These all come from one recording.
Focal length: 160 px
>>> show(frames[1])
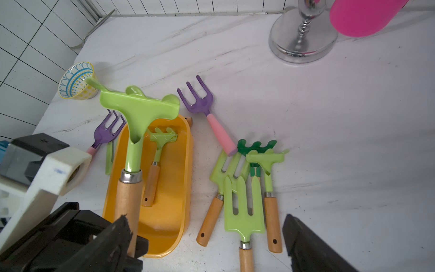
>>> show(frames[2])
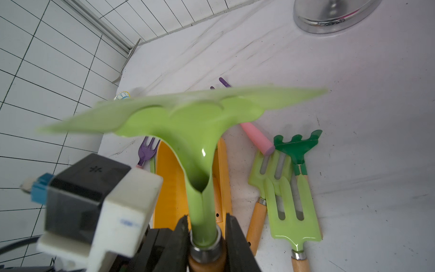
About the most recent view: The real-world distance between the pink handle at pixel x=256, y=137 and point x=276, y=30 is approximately 0.266 metres.
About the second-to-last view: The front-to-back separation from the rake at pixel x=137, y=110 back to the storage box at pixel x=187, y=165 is 0.142 metres.
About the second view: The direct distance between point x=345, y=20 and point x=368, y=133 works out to 0.211 metres.
